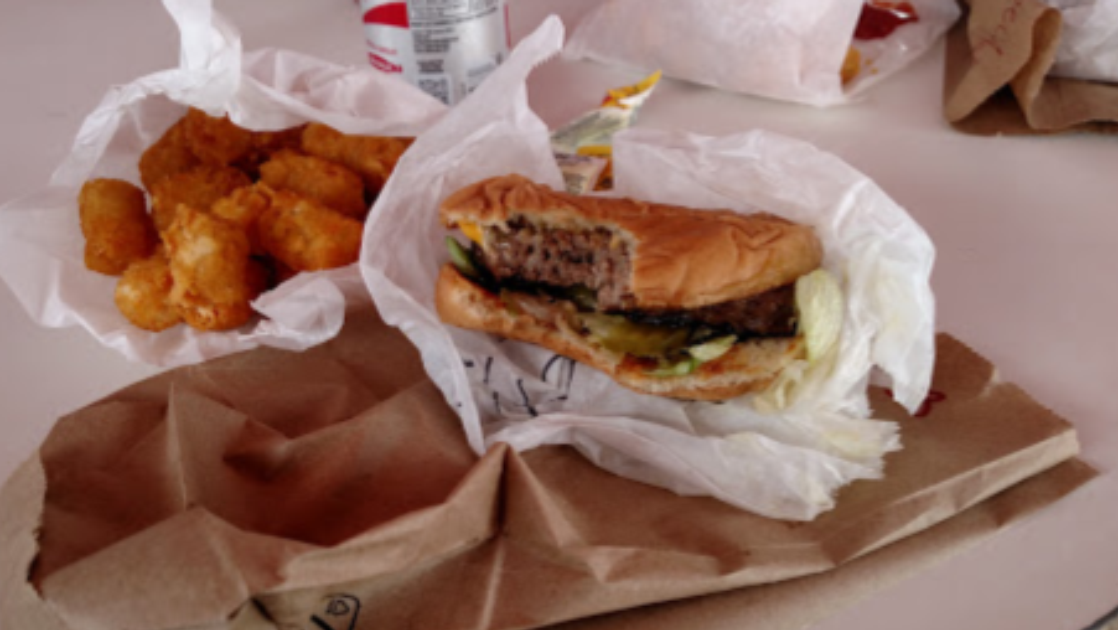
> length the bottom bun located at (620, 368) please
Tell me briefly.
Taking its longest dimension, the bottom bun located at (620, 368) measures about 10.5 cm.
> distance from camera to the pile of tater tots? Tell me briefly.
From the viewpoint of this photo, the pile of tater tots is 56.8 cm away.
> The bottom bun located at (620, 368) is how far from the camera? Tell me briefly.
In this image, the depth of the bottom bun located at (620, 368) is roughly 51.2 cm.
> Give me the longest visible dimension of the hamburger. Tell me briefly.
The true length of the hamburger, not its pixel size, is 10.7 cm.
